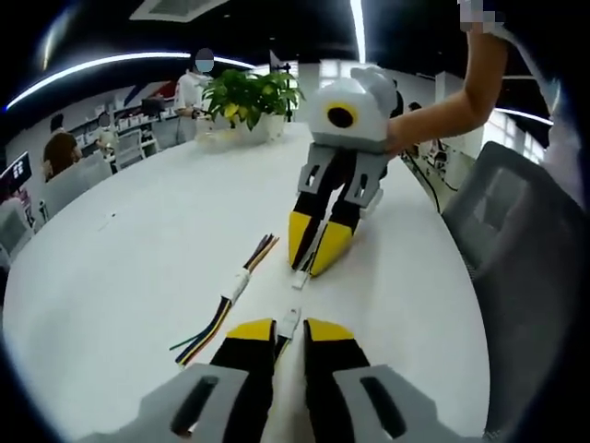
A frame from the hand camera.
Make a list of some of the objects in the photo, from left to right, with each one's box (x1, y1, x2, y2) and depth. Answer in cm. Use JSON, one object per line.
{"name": "black monitor", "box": [141, 98, 165, 117], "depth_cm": 288.1}
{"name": "gray mesh chair", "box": [151, 118, 183, 150], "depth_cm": 211.7}
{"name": "multicolored wire harness", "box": [170, 233, 279, 367], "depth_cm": 14.0}
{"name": "green potted plant", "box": [203, 69, 304, 143], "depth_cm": 58.0}

